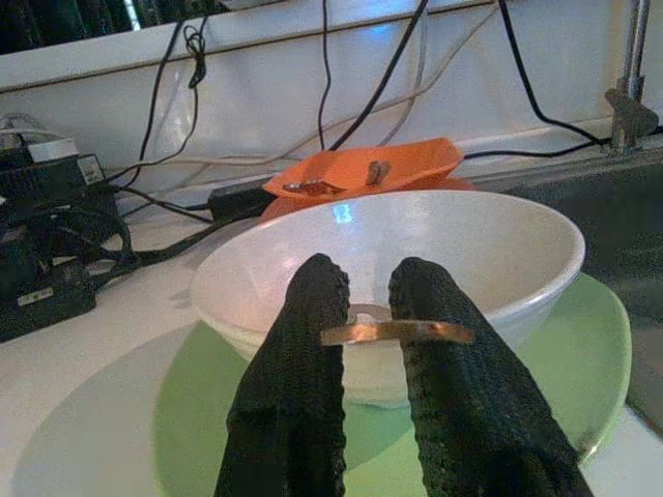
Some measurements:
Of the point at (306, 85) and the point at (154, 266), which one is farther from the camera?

the point at (306, 85)

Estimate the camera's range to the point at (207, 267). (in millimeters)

about 191 millimeters

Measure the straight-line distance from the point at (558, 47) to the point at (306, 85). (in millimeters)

about 316 millimeters

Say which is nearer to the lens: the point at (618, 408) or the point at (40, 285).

the point at (618, 408)

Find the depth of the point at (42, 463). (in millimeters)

about 186 millimeters

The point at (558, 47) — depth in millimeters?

about 510 millimeters

